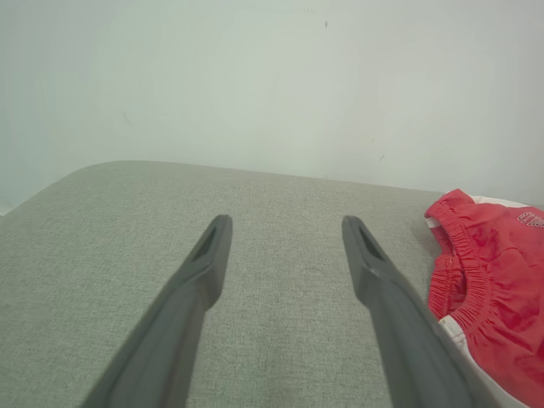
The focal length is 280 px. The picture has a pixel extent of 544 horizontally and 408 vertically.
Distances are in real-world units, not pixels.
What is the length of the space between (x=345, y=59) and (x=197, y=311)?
601mm

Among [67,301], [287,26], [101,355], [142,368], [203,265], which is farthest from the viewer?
[287,26]

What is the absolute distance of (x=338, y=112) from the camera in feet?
1.969

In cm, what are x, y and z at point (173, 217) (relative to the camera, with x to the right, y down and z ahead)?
(-11.3, 1.5, 31.7)

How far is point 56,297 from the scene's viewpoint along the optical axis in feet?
0.710

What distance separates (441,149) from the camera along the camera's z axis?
2.081 feet

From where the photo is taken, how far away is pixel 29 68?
0.568 m

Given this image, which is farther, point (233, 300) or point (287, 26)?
point (287, 26)

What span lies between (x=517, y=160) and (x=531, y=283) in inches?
24.09

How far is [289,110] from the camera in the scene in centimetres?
59.9

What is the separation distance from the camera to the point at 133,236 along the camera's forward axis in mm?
286

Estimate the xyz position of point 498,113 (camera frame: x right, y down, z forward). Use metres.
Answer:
(0.511, -0.204, 0.595)

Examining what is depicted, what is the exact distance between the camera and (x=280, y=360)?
0.615ft

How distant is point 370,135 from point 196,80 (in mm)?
395

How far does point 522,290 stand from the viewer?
0.205m

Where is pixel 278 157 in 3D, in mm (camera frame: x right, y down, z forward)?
(17, -109, 647)

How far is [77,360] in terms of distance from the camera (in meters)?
0.178

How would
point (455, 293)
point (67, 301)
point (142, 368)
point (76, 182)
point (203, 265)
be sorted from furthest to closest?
point (76, 182) → point (455, 293) → point (67, 301) → point (203, 265) → point (142, 368)

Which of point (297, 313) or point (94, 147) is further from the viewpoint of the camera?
point (94, 147)

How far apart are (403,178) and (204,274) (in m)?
0.686

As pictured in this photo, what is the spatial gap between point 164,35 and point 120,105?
0.175m

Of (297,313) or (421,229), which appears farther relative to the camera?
(421,229)

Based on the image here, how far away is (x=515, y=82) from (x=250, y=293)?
72.3 centimetres
